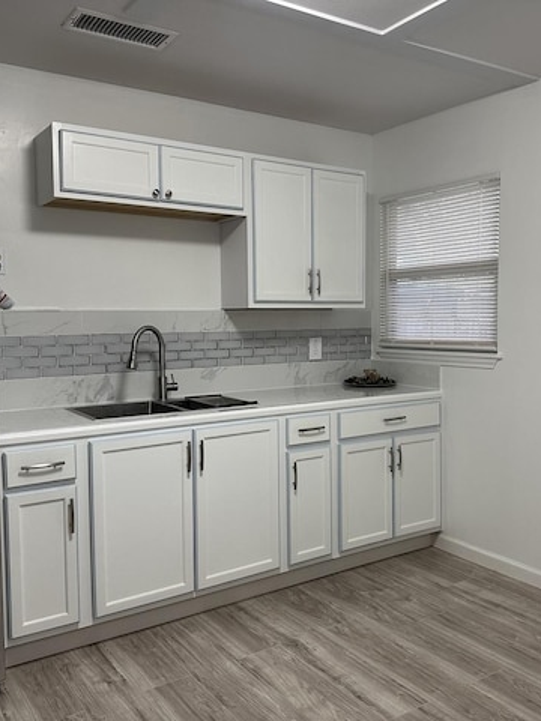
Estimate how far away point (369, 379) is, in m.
3.986
